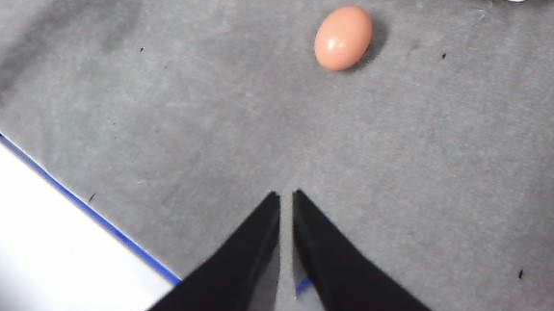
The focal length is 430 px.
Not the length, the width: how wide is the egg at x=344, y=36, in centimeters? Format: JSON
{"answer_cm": 4.3}
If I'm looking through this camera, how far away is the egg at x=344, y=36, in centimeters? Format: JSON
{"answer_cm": 34.8}
